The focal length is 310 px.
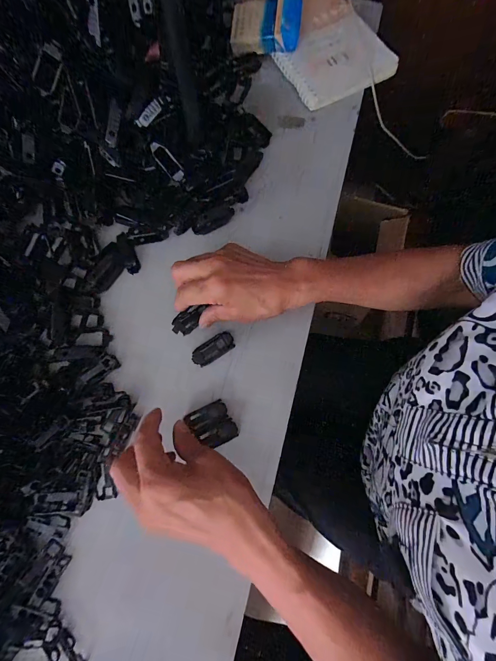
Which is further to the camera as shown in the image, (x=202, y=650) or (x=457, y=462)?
(x=202, y=650)

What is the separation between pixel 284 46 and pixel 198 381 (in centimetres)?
46.6

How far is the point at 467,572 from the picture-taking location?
0.178 meters

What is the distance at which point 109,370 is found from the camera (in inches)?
13.75

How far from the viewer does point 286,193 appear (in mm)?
402

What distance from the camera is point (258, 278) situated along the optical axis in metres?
0.293

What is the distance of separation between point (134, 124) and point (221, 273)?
0.662 ft

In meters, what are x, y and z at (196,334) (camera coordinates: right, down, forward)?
(-0.058, 0.005, 0.350)

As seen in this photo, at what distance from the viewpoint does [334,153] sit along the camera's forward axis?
425 millimetres

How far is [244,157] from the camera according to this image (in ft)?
1.297

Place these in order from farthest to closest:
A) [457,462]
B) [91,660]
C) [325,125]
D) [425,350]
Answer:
[325,125] → [91,660] → [425,350] → [457,462]

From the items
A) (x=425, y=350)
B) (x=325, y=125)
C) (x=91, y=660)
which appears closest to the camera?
(x=425, y=350)

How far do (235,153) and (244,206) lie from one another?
0.225ft

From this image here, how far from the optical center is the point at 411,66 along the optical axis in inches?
17.92

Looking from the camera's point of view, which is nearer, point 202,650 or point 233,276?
point 233,276

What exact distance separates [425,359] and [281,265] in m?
0.156

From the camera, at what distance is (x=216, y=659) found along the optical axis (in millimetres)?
314

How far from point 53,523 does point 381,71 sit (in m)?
0.695

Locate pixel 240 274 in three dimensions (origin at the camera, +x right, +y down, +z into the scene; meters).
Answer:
(-0.007, -0.052, 0.287)

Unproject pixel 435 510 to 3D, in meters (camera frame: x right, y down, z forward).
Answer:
(0.124, 0.119, 0.205)

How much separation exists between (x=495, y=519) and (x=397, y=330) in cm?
34.5

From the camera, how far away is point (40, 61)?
30.4cm

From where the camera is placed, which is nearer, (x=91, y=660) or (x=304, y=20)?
(x=91, y=660)
